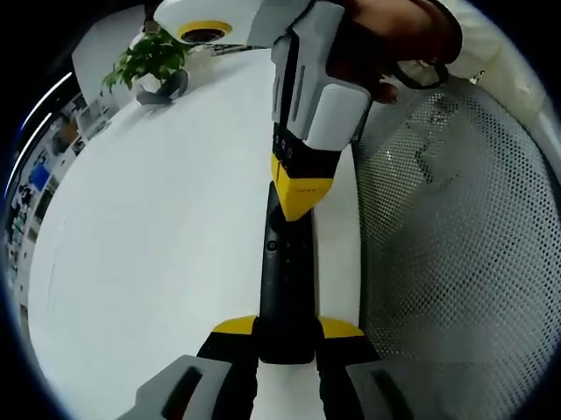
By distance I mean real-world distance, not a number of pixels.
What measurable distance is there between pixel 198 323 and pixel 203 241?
0.241ft

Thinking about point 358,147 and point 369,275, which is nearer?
point 369,275

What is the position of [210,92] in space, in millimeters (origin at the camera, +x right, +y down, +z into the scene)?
(-198, -331, 349)

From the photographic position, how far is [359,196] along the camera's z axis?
0.18 metres

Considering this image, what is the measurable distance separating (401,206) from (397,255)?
4.4 centimetres

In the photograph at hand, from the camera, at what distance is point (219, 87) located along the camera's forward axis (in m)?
0.36

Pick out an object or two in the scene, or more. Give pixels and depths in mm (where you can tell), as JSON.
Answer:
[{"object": "green potted plant", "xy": [151, 59]}, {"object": "remote control", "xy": [286, 289], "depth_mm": 125}, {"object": "table", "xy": [158, 227], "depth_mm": 163}, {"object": "mesh chair", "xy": [447, 236]}]

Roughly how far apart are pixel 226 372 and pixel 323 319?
64 mm

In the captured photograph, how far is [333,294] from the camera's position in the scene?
0.13 metres

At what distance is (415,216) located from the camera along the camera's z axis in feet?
0.43

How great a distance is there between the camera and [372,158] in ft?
0.60

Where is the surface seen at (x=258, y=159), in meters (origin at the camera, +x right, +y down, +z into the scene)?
(-0.036, -0.074, 0.204)

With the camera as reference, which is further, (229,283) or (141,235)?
(141,235)

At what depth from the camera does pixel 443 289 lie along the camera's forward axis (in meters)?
0.09

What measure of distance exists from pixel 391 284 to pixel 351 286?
3.5 cm

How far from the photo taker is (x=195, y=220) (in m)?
0.17

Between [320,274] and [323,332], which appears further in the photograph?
[320,274]

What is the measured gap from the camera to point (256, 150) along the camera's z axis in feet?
0.70
